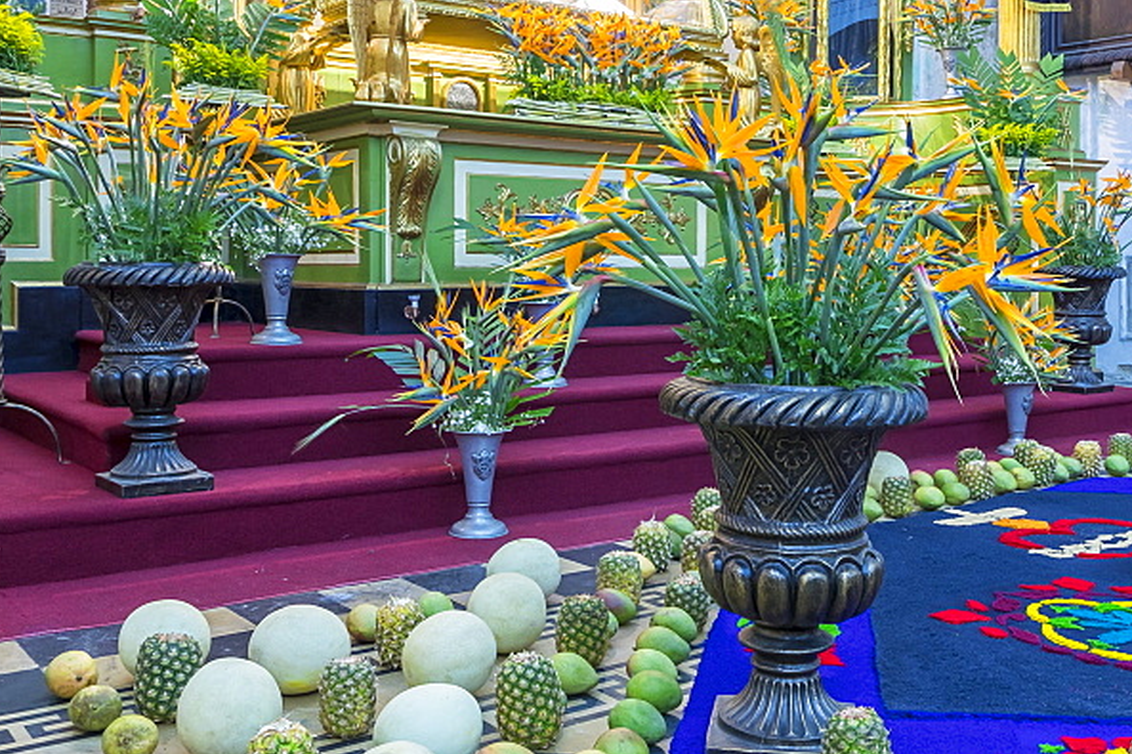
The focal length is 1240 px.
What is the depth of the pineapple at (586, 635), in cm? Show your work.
Endpoints: (593, 594), (593, 668)
True size ≈ 16.0 cm
Size in pixels = 668 - 594 = 74 px
Distance from the camera = focal length * true size / size in pixels = 1240 * 16.0 / 74 = 268.1 cm
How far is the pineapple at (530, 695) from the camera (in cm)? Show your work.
Endpoints: (530, 651), (531, 749)
True size ≈ 17.8 cm
Size in pixels = sqrt((531 - 530)^2 + (749 - 651)^2) = 98 px
Distance from the camera = focal length * true size / size in pixels = 1240 * 17.8 / 98 = 225.2 cm
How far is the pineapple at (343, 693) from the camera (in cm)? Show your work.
Endpoints: (347, 656), (347, 740)
True size ≈ 15.6 cm
Size in pixels = 740 - 656 = 84 px
Distance from the camera = focal length * true size / size in pixels = 1240 * 15.6 / 84 = 230.3 cm
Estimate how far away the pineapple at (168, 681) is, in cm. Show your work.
Endpoints: (184, 633), (140, 715)
True size ≈ 18.0 cm
Size in pixels = sqrt((184 - 140)^2 + (715 - 633)^2) = 93 px
Distance from the camera = focal length * true size / size in pixels = 1240 * 18.0 / 93 = 240.0 cm
